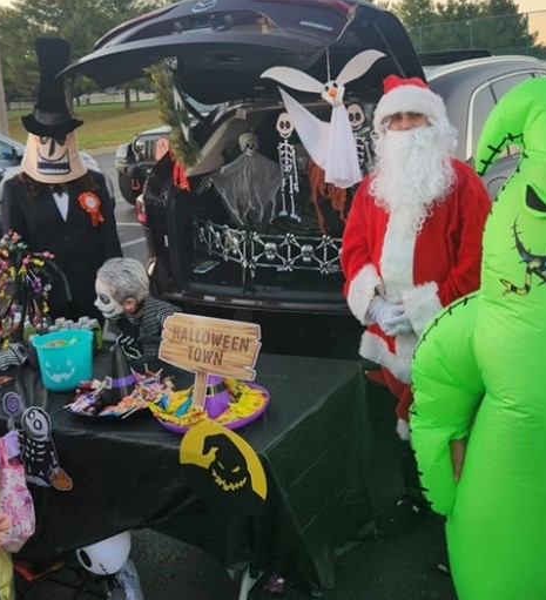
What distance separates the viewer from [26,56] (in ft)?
142

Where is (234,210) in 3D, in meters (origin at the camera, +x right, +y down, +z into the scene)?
(-0.21, -0.48, 4.31)

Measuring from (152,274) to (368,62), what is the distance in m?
1.68

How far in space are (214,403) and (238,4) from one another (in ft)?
5.31

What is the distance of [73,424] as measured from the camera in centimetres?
245

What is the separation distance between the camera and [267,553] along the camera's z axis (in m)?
2.41

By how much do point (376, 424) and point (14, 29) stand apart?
45.5 metres

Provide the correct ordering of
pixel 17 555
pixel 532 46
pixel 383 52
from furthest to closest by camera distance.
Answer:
pixel 532 46 > pixel 383 52 > pixel 17 555

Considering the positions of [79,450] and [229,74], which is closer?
[79,450]

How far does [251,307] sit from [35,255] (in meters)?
1.02

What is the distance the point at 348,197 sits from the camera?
4024 mm

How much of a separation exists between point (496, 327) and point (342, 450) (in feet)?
2.99

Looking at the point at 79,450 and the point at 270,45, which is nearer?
the point at 79,450

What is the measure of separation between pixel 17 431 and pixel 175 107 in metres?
2.38

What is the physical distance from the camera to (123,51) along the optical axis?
3086 millimetres

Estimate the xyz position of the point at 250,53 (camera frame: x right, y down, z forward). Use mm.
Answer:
(-89, -995, 3199)

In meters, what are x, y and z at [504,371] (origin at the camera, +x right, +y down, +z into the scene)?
(0.56, 0.17, 1.88)

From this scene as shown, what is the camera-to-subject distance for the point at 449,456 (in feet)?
7.00

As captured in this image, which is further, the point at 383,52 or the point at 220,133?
the point at 220,133

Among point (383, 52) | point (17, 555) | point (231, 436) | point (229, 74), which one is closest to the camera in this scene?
point (231, 436)

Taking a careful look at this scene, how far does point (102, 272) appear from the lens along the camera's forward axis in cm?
296

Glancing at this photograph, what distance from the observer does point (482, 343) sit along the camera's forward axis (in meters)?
1.94

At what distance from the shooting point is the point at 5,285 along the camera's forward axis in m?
3.02
